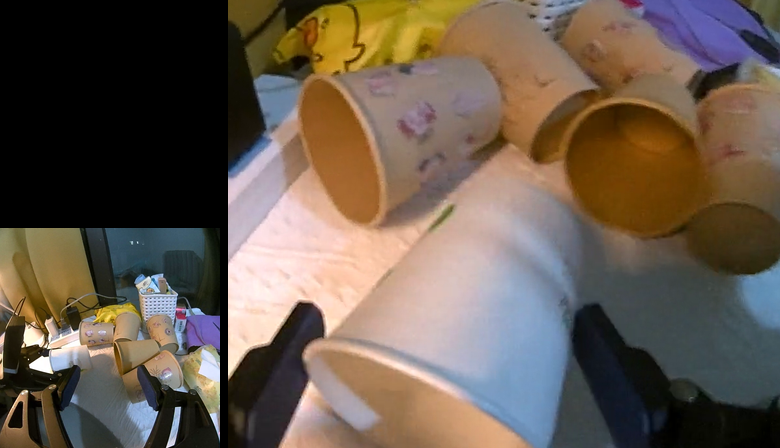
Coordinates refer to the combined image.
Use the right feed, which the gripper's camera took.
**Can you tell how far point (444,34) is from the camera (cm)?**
roughly 20.6 centimeters

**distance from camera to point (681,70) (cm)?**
roughly 21.7 centimeters

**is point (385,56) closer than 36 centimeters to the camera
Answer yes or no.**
yes

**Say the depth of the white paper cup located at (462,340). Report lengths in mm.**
roughly 79 millimeters

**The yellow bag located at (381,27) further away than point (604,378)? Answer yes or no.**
yes

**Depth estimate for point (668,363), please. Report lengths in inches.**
roughly 6.1 inches

